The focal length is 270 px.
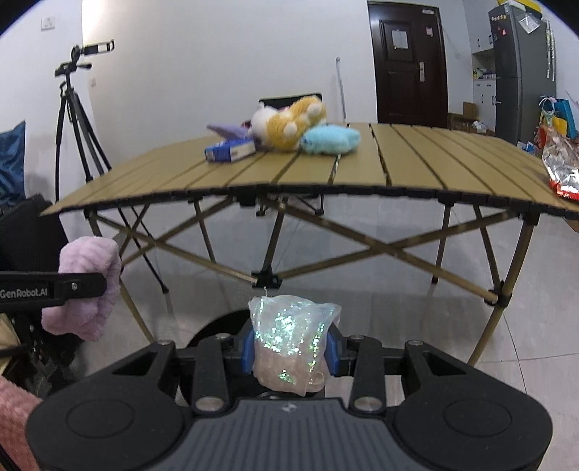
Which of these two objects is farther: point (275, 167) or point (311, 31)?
point (311, 31)

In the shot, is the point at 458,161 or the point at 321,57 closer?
the point at 458,161

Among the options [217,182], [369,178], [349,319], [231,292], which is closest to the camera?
[369,178]

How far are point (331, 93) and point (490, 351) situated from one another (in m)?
1.754

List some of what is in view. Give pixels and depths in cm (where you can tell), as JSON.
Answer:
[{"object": "crumpled iridescent plastic bag", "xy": [291, 337], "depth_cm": 11.8}, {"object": "shiny snack wrapper", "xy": [559, 163]}]

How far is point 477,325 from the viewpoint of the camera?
0.638m

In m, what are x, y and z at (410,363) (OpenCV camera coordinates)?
(0.038, 0.032, 0.076)

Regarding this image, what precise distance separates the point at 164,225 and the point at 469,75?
440.4cm

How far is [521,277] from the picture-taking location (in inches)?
29.74

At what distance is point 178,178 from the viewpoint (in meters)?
0.359

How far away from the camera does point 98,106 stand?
6.255 feet

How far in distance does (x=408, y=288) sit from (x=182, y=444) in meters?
0.872

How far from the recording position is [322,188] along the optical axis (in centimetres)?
25.6

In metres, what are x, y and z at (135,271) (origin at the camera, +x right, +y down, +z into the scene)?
(-0.710, 0.045, 1.087)

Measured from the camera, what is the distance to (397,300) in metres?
0.777

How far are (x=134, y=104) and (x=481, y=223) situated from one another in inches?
106.17

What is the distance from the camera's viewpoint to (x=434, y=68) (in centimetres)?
274.6

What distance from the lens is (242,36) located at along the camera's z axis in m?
1.410
